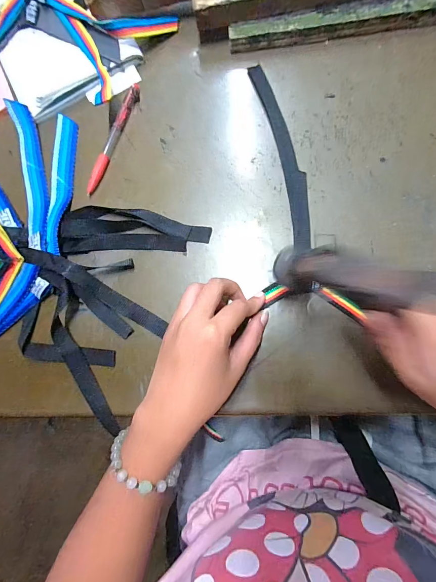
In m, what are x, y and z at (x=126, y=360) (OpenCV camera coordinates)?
(-0.091, 0.070, 0.309)

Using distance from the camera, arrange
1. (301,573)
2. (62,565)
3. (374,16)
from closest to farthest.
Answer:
(301,573) → (62,565) → (374,16)

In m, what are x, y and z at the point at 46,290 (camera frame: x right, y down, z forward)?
(-0.179, -0.001, 0.320)

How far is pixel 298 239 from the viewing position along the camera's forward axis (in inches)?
11.82

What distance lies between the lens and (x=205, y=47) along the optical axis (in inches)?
13.57

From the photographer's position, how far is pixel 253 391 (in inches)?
11.44

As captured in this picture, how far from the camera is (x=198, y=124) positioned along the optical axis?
336mm

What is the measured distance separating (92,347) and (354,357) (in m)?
0.255

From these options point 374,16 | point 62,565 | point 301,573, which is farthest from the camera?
point 374,16

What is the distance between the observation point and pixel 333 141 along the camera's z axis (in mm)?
310

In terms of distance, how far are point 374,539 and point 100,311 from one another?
29.9 cm

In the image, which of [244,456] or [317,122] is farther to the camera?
[244,456]

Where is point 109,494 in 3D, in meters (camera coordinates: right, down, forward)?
(-0.088, 0.166, 0.252)

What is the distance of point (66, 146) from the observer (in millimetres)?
345

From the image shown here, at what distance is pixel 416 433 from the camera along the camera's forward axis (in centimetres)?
37.4

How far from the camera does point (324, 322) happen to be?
11.08 inches

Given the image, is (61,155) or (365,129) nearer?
(365,129)

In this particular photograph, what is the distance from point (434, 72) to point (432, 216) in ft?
0.500

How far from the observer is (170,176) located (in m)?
0.332

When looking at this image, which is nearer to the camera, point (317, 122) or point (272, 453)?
point (317, 122)

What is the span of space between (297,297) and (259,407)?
110mm

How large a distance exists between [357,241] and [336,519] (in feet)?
0.793

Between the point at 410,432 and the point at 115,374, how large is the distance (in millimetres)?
358
